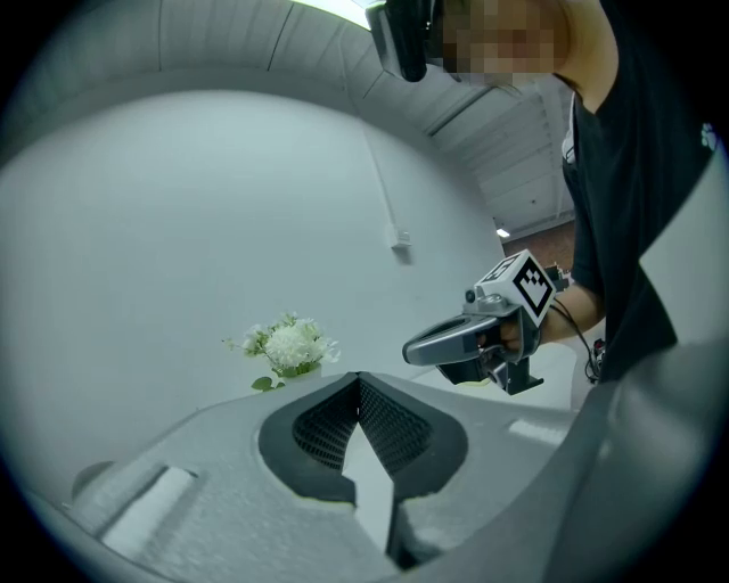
Has the white flowers at pixel column 289, row 346 got more than 0.3 m of space between it and the camera? Format: JSON
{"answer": false}
Has the surface at column 464, row 338 got more than 0.1 m of space between it and the camera? Format: JSON
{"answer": true}
Has the surface at column 353, row 244 got more than 1.2 m of space between it and the camera? Format: JSON
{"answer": false}
Has the surface at column 257, row 282 got more than 0.8 m of space between it and the camera? Format: JSON
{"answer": false}
Has the surface at column 272, row 233 got more than 0.68 m of space between it and the camera? Format: JSON
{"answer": false}
Has the surface at column 328, row 409 got more than 0.2 m of space between it and the camera? Format: JSON
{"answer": false}
how far away is the white flowers at pixel column 289, row 346 from the surface at column 350, row 166
Report lengths in m. Format: JSON
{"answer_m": 0.655}
